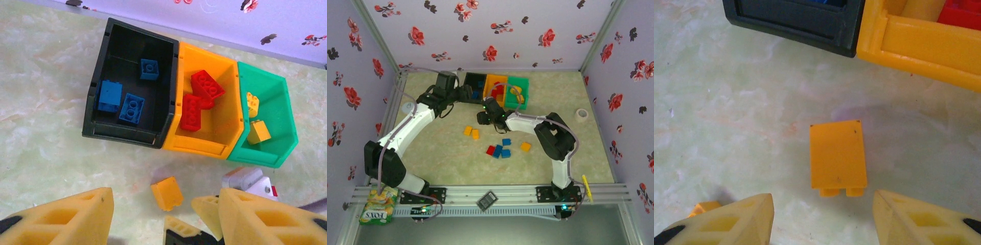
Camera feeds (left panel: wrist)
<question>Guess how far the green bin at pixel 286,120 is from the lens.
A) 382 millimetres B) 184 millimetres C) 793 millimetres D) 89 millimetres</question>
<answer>A</answer>
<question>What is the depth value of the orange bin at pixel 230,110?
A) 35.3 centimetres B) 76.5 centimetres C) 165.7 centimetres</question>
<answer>A</answer>
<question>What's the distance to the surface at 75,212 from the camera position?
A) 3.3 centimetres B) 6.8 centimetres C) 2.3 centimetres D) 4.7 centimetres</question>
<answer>B</answer>
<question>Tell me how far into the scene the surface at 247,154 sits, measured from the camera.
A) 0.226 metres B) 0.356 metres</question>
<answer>B</answer>
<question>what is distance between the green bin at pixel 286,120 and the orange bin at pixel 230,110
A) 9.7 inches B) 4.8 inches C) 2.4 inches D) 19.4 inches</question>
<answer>B</answer>
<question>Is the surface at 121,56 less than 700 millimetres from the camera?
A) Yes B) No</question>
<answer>A</answer>
